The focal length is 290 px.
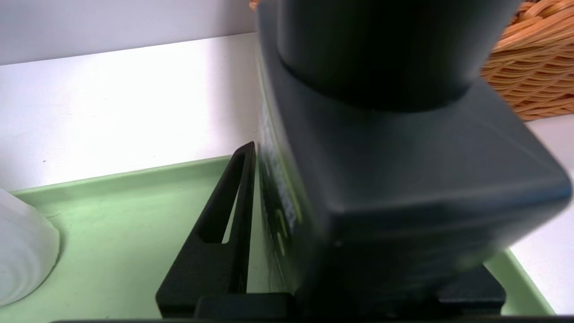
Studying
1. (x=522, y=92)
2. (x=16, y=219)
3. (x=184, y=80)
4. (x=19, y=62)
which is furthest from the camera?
(x=19, y=62)

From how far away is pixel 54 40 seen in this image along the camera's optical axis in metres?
0.249

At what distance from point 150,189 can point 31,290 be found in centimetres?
6.2

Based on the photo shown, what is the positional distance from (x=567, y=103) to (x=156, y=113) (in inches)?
10.16

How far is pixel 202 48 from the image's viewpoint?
0.254 m

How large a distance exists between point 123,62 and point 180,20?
62mm

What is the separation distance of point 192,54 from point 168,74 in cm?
3.1

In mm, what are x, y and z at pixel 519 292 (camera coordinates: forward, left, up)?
(113, -93, -52)

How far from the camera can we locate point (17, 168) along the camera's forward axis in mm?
174

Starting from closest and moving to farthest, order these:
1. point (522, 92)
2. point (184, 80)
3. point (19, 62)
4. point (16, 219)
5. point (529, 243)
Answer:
point (16, 219)
point (529, 243)
point (522, 92)
point (184, 80)
point (19, 62)

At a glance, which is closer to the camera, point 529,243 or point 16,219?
point 16,219

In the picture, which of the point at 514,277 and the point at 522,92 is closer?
the point at 514,277

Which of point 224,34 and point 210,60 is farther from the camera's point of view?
point 224,34

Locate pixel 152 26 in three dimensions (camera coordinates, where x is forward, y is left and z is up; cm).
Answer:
(25.7, 11.8, 11.9)

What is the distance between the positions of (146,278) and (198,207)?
3.9 cm

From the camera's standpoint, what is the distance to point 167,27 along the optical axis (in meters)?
0.260

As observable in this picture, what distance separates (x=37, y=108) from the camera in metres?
0.211

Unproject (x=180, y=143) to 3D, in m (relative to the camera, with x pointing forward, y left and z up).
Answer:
(0.180, 0.065, 0.010)

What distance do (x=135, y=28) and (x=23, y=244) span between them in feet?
0.694

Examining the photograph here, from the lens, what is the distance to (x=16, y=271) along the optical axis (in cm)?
10.9

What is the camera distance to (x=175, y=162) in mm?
170

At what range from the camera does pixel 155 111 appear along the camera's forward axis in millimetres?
202

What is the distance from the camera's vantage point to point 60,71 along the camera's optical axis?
0.241m
